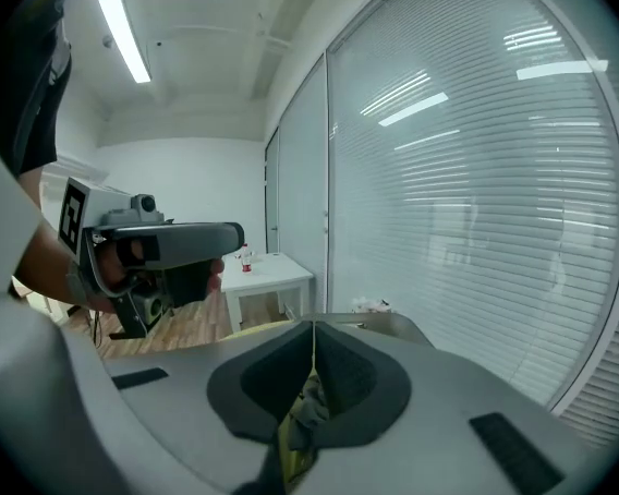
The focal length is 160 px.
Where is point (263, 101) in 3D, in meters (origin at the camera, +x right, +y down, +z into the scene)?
(-0.867, -2.668, 2.377)

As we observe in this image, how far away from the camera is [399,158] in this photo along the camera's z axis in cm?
49.3

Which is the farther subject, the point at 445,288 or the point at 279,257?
the point at 279,257

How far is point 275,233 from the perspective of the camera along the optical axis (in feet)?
7.120

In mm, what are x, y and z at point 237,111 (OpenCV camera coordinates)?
(-1274, -2343, 2240)

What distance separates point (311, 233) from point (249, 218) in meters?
1.865

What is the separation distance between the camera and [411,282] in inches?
19.88

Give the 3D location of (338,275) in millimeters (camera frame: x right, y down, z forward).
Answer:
(161, 156, 914)

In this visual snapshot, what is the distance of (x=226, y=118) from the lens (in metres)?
2.191

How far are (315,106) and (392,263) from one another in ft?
3.807

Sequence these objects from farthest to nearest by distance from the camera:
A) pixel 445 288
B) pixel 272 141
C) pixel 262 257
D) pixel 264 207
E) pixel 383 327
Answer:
pixel 264 207
pixel 272 141
pixel 262 257
pixel 445 288
pixel 383 327

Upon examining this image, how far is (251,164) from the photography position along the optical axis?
2.521 meters

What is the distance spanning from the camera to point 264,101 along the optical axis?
238.0 cm

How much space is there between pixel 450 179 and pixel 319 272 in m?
0.873

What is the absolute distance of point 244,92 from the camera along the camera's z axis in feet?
6.916

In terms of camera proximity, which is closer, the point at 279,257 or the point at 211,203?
the point at 279,257

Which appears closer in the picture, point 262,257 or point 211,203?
point 262,257

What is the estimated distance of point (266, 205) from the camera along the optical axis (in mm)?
2622

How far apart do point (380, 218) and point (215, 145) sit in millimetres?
2872

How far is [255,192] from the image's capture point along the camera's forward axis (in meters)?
2.638

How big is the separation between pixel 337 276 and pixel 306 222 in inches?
19.12

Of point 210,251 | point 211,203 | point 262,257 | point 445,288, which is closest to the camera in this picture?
point 210,251

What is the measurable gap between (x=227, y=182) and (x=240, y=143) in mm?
719
